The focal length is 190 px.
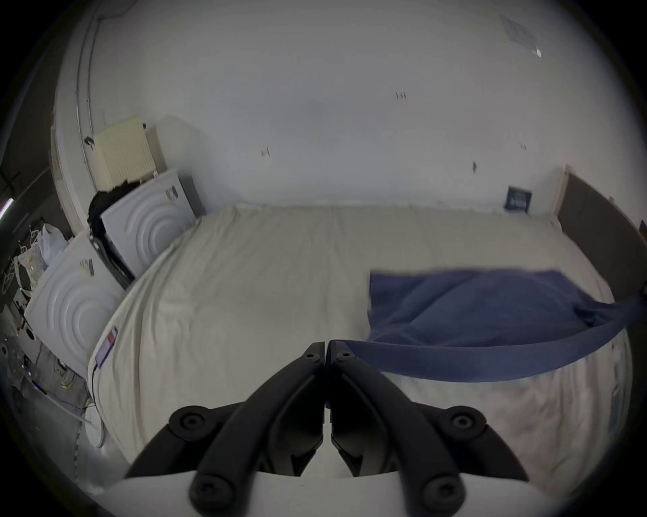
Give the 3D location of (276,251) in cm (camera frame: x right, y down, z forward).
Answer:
(-13.0, -2.2, 52.0)

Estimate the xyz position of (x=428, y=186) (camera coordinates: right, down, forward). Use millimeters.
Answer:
(496, -344, 780)

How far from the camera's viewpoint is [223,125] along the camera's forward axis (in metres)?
0.768

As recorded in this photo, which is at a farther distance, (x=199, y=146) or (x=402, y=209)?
(x=199, y=146)

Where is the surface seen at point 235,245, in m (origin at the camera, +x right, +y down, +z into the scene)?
(-0.284, -0.043, 0.572)

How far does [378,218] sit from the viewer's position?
58.4 cm

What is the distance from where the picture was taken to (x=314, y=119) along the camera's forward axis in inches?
27.47

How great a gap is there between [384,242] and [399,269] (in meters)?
0.107

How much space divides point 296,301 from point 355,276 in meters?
0.138

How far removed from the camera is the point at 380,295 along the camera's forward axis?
35.9 cm

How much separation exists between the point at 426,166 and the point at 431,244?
492mm

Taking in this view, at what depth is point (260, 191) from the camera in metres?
1.018

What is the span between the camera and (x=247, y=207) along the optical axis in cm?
79.6

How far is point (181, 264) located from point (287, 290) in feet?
1.410

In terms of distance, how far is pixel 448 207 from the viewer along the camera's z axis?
23.62 inches

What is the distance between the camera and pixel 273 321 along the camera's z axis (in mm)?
351

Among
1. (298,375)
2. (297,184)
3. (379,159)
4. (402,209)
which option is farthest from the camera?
(297,184)

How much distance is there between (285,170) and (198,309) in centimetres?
77.9

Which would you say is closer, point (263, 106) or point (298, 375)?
point (298, 375)

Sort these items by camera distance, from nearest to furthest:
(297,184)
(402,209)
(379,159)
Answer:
1. (402,209)
2. (379,159)
3. (297,184)

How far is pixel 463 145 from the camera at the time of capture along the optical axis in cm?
59.9

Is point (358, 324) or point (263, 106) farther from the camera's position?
point (263, 106)

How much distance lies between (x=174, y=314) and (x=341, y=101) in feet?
3.120
